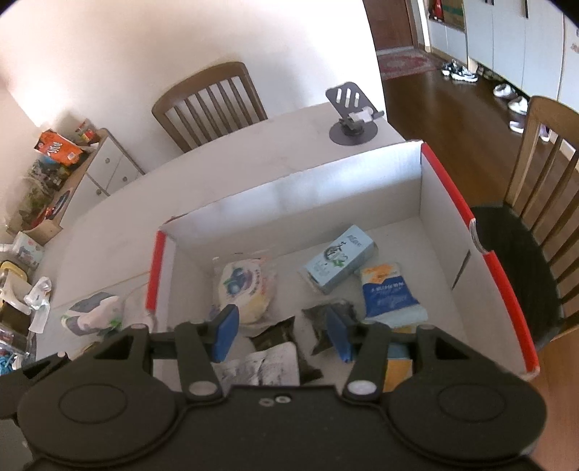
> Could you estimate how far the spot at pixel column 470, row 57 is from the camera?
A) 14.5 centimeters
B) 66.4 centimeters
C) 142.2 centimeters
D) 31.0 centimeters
C
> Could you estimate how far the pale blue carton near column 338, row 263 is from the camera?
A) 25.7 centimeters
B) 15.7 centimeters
A
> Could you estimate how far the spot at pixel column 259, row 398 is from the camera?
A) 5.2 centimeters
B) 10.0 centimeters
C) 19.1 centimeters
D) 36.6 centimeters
A
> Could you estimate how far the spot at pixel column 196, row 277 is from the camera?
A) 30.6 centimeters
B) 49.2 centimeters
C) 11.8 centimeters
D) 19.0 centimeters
A
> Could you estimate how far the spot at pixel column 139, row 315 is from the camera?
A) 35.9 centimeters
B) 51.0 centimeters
A
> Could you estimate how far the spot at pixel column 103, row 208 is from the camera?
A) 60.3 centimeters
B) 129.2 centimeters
A
